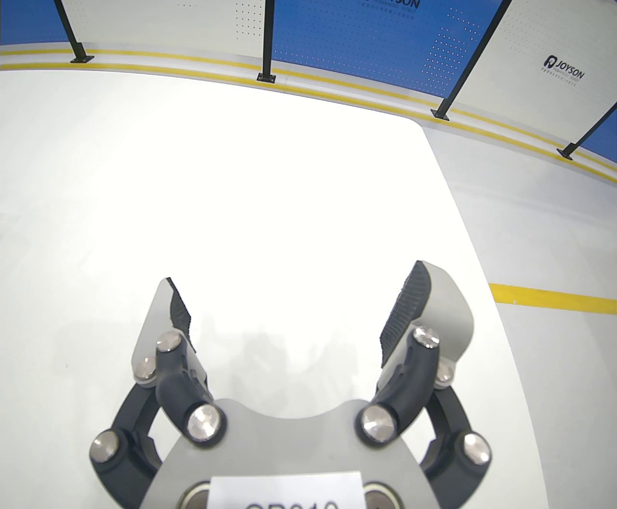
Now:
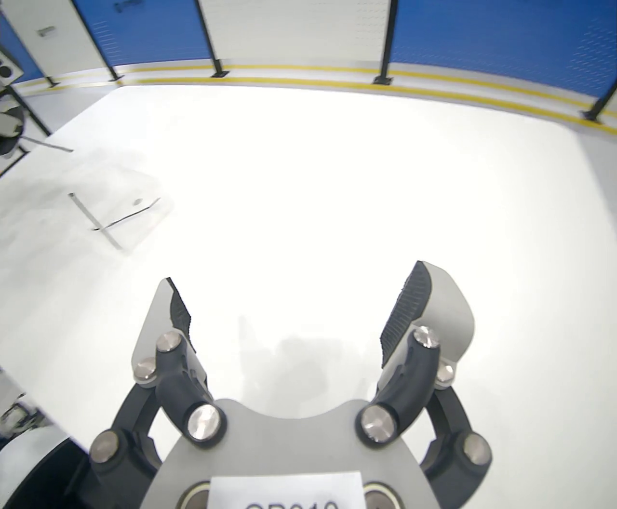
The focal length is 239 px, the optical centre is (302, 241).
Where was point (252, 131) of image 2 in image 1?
[102, 124]
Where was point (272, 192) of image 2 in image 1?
[129, 195]
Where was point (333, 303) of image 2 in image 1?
[213, 314]
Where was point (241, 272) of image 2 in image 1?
[91, 300]
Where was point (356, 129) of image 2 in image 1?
[230, 123]
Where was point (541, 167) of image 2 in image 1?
[397, 157]
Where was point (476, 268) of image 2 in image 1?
[350, 251]
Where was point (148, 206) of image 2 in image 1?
out of view
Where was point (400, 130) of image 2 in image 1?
[275, 124]
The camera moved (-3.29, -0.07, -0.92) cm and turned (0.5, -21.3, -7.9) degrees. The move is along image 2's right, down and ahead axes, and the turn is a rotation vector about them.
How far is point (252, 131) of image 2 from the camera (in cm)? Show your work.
Same point in image 1: (102, 124)
Lens distortion: too large to triangulate
Depth by eye ≈ 38.8 cm
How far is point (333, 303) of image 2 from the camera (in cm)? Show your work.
Same point in image 1: (213, 314)
Lens distortion: small
With the camera's turn undone = (213, 314) rotated by (-0.5, 21.3, 7.9) degrees = (297, 305)
Disparity in x = 297 − 333 = -36 px
Pixels from centre = 297 − 302 = -5 px
Depth = (focal length × move right − pixels from centre × move ahead) / disparity = (239 × (-3.29) − (-5) × (-0.92)) / (-36) = (-786.31 − 4.6) / (-36) = -790.91 / (-36) = 22.0 cm
